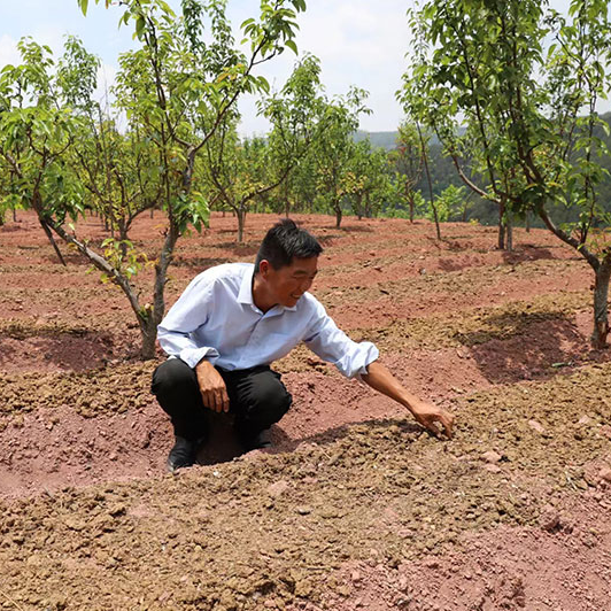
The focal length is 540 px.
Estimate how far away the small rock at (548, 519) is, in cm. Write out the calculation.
Endpoints: (549, 505), (549, 532)
Real span ≈ 10.4 cm
Span in pixels = 532 - 505 = 27 px
Distance from the camera = focal length · real span / span in pixels = 540 · 10.4 / 27 = 208.0 cm
